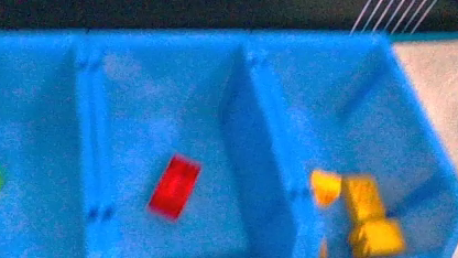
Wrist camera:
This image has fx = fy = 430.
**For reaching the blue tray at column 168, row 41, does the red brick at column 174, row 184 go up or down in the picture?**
Up

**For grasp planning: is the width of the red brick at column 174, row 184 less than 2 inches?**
Yes

